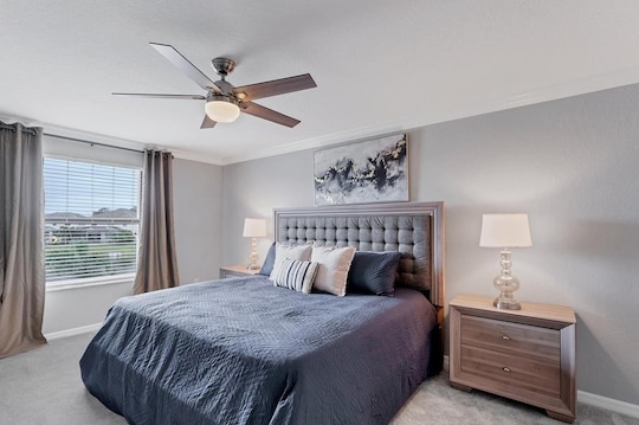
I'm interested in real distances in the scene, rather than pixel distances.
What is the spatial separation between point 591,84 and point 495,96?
0.59 metres

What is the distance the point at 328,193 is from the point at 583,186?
2277mm

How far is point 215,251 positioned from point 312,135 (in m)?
2.58

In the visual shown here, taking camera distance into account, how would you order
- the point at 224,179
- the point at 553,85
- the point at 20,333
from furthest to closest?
the point at 224,179 > the point at 20,333 > the point at 553,85

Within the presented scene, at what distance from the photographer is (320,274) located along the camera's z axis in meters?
2.78

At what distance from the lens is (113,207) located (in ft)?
12.8

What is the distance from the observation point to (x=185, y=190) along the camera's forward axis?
4.59 m

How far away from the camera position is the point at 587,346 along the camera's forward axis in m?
2.34

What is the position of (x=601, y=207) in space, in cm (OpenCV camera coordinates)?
(201, -3, 233)

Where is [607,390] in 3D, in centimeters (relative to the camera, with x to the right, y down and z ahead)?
(203, 126, 227)

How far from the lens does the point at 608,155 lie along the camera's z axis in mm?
2328

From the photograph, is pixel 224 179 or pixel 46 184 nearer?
pixel 46 184

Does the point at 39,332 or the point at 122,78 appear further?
the point at 39,332

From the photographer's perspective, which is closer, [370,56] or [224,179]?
[370,56]

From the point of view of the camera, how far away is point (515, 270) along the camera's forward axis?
2.63 metres

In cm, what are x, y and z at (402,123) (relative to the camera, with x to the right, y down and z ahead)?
(83, -89, 321)

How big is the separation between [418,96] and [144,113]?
2522 millimetres

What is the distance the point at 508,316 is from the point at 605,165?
4.22 feet

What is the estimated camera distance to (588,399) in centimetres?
231

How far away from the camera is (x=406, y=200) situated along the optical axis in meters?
3.16

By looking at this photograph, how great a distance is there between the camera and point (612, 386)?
225 centimetres

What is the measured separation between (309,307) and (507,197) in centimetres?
188

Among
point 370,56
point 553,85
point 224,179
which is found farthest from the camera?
point 224,179
